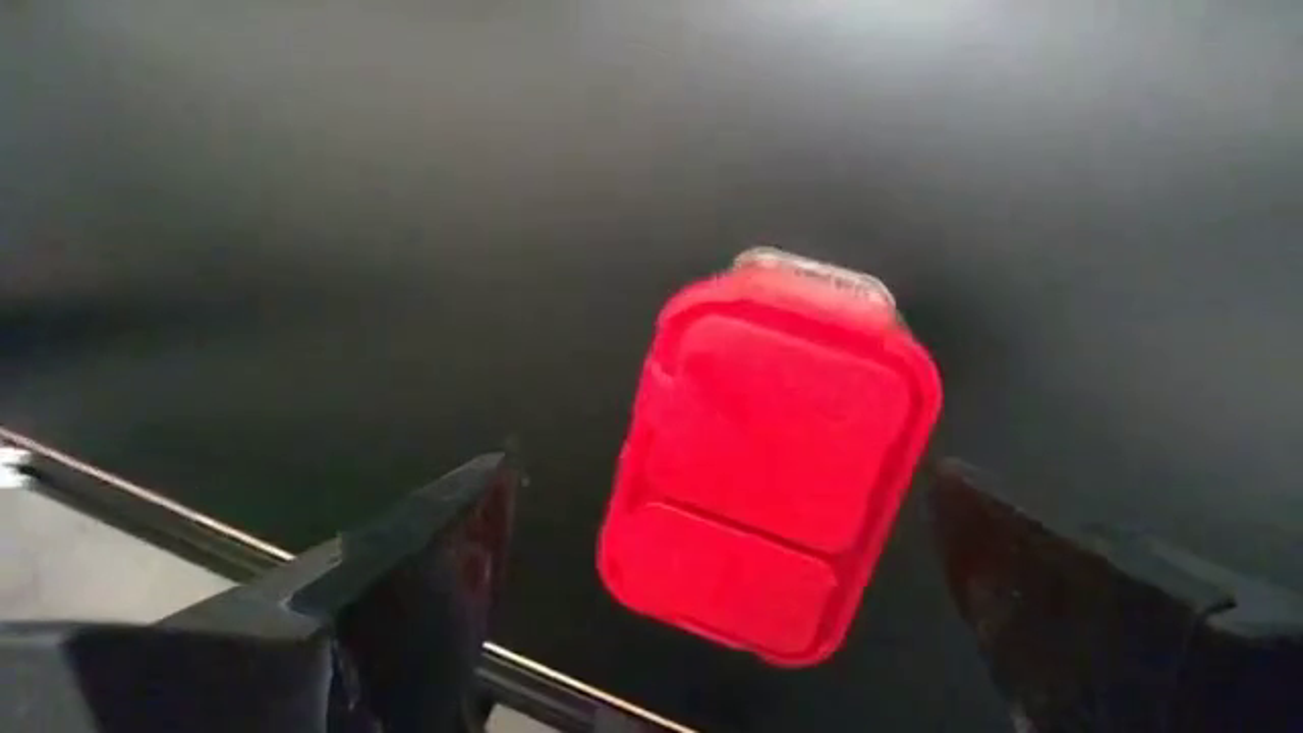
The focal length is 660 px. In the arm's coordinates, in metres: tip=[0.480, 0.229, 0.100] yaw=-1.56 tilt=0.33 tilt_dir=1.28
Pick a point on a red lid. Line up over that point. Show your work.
Red lid: pixel (774, 479)
Spot straight below the gripper: (735, 468)
Error right in the image ≈ 0.007 m
Error up in the image ≈ -0.001 m
Image right, in the arm's axes = (cos(yaw), sin(yaw)) = (cos(-1.56), sin(-1.56)) = (0.011, -1.000)
Image up, in the arm's axes = (-sin(yaw), cos(yaw)) = (1.000, 0.011)
Move = error right × image right + error up × image up = 0.007 × (0.011, -1.000) + (-0.001) × (1.000, 0.011) = (-0.001, -0.007) m
New position = tip + move = (0.480, 0.229) + (-0.001, -0.007) = (0.479, 0.222) m
Distance to move = √((-0.001)² + (-0.007)²) = 0.007 m
Already lined up (within 0.02 m)? 0.007 < 0.02, so yes
